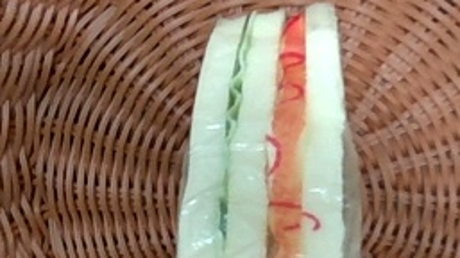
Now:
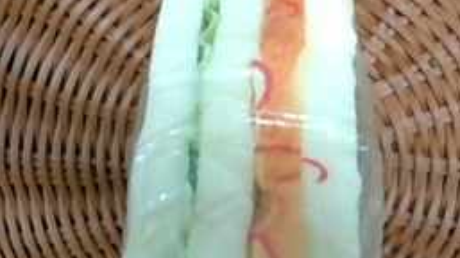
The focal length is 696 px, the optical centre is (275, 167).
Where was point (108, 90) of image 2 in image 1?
[155, 138]
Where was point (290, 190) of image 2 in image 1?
[293, 237]
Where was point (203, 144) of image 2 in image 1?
[230, 203]
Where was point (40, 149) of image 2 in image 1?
[101, 183]
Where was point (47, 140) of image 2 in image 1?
[106, 176]
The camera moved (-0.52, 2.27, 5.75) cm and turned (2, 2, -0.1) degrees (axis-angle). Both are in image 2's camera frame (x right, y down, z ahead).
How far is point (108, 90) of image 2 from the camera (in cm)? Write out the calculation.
Match in image 1: (155, 138)
Lens distortion: small
With the camera's turn undone = (155, 138) rotated by (-2, -2, 0.1) degrees = (130, 162)
Shift in y = 162 − 90 = 72 px
Pixels from centre = 162 − 167 = -5 px
Depth = (focal length × move down − pixels from centre × move ahead) ÷ shift = (696 × 2.27 − (-5) × 5.75) ÷ 72 = (1579.92 − (-28.75)) ÷ 72 = 1608.67 ÷ 72 = 22.3 cm
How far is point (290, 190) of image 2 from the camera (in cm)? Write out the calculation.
Match in image 1: (293, 237)
Lens distortion: small
With the camera's turn undone = (293, 237) rotated by (-2, -2, 0.1) degrees = (269, 262)
Shift in y = 262 − 190 = 72 px
Pixels from centre = 262 − 167 = 95 px
Depth = (focal length × move down − pixels from centre × move ahead) ÷ shift = (696 × 2.27 − 95 × 5.75) ÷ 72 = (1579.92 − 546.25) ÷ 72 = 1033.67 ÷ 72 = 14.4 cm
